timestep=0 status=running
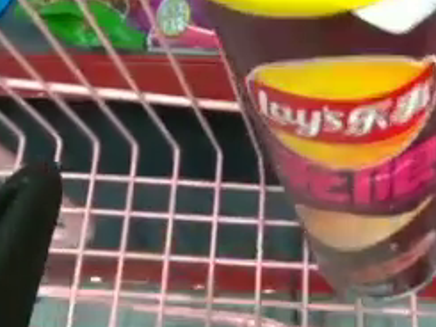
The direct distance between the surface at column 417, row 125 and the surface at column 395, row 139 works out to 6mm.
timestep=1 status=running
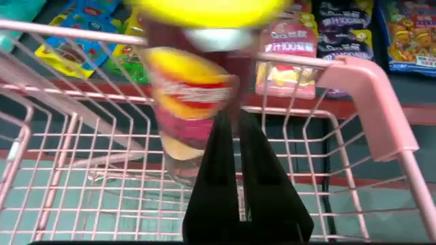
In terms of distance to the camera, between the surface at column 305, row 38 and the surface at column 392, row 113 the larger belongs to the surface at column 305, row 38.
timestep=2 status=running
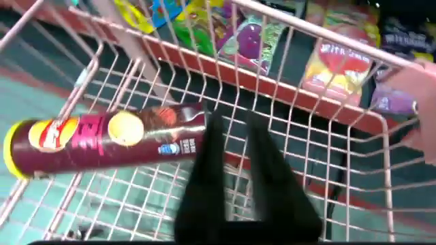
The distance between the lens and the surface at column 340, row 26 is 414mm.
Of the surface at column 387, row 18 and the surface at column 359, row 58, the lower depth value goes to the surface at column 359, row 58.
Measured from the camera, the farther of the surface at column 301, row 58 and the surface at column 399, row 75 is the surface at column 301, row 58.
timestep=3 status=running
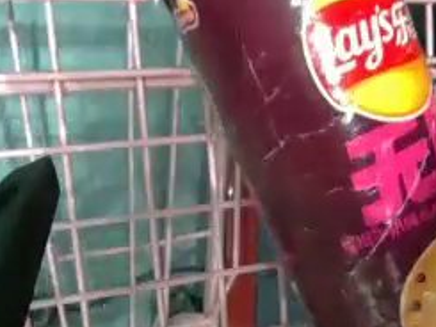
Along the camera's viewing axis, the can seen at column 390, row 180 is 156mm out.
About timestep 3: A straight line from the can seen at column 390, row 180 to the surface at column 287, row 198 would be 29mm long.
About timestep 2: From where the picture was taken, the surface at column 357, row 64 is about 401mm away.
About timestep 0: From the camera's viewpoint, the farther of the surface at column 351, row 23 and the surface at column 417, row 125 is the surface at column 417, row 125.
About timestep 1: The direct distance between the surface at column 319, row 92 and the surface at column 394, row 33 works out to 200mm.
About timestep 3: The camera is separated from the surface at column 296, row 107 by 156mm.
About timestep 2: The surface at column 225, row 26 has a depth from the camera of 422mm.
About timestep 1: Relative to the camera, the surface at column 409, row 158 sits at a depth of 139mm.
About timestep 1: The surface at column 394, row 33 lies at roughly 421mm from the camera.
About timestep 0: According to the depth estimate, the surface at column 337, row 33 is 108mm from the camera.
